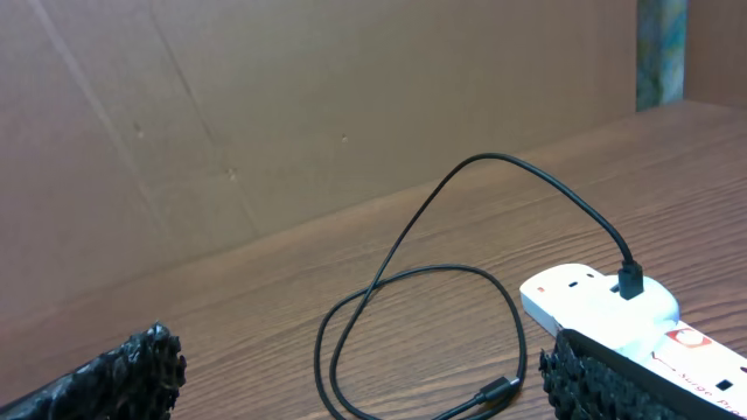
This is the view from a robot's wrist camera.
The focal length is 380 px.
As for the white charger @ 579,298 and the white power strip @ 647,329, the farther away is the white charger.
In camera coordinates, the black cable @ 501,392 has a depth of 26 cm.
